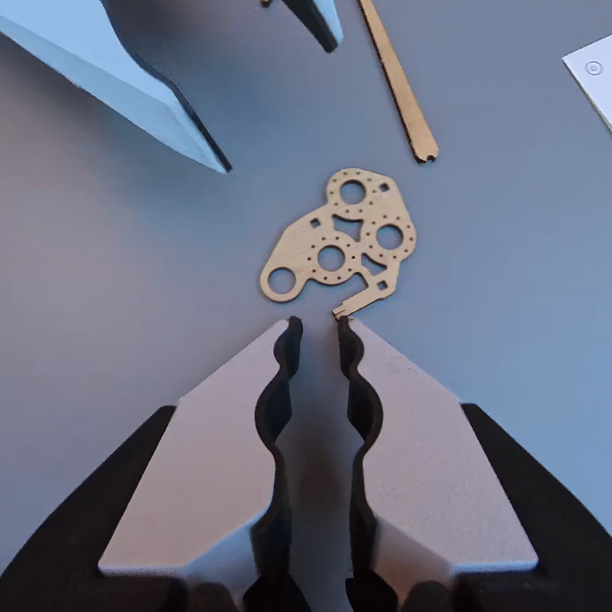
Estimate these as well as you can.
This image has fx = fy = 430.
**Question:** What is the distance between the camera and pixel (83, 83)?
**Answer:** 13 cm

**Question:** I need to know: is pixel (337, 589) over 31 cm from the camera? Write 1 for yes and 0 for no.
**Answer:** 0

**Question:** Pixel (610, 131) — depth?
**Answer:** 18 cm

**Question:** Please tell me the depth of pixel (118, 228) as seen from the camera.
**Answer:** 17 cm

